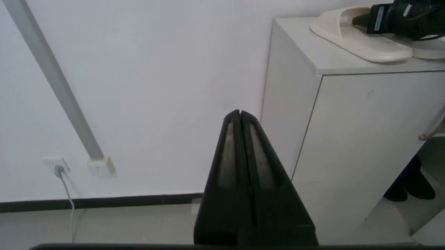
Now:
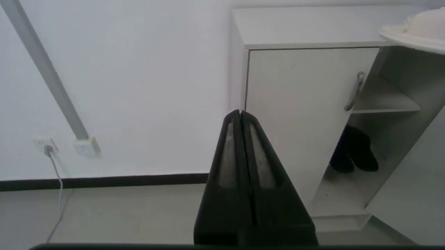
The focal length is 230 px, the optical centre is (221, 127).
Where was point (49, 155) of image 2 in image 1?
[60, 175]
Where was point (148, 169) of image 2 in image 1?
[166, 189]
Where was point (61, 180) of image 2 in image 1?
[72, 201]
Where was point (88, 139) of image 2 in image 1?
[103, 159]
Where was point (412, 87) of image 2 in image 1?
out of view
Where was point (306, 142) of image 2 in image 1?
[365, 174]
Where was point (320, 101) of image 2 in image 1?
[393, 130]
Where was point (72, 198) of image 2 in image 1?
[84, 219]
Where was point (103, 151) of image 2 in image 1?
[118, 171]
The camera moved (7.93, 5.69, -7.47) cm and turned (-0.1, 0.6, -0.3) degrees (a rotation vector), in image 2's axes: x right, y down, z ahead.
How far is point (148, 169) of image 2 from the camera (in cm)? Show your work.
In image 1: (166, 189)
Lens distortion: small
With the camera's turn undone = (166, 189) rotated by (0.1, -0.6, 0.3) degrees = (163, 188)
Disparity in y = 188 - 169 = 19 px
Pixels from centre = 188 - 127 = 61 px
Depth = (focal length * move down - pixels from centre * move ahead) / disparity = (230 * 5.69 - 61 * (-7.47)) / 19 = (1308.7 - (-455.67)) / 19 = 1764.37 / 19 = 92.9 cm
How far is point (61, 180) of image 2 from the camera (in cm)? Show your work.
In image 1: (72, 201)
Lens distortion: small
With the camera's turn undone = (72, 201) rotated by (0.1, -0.6, 0.3) degrees = (68, 200)
Disparity in y = 200 - 180 = 20 px
Pixels from centre = 200 - 127 = 73 px
Depth = (focal length * move down - pixels from centre * move ahead) / disparity = (230 * 5.69 - 73 * (-7.47)) / 20 = (1308.7 - (-545.31)) / 20 = 1854.01 / 20 = 92.7 cm
